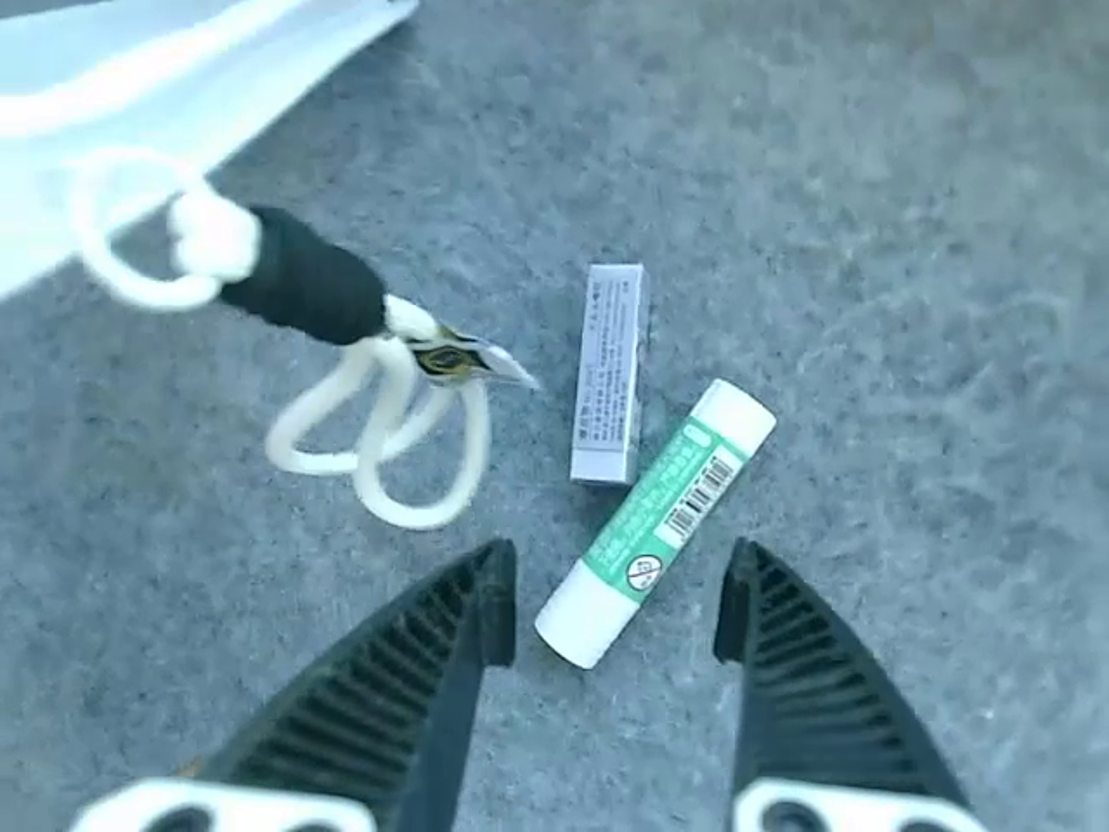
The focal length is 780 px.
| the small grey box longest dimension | 6.1 centimeters |
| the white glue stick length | 8.4 centimeters |
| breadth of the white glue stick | 1.9 centimeters |
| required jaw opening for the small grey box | 1.6 centimeters |
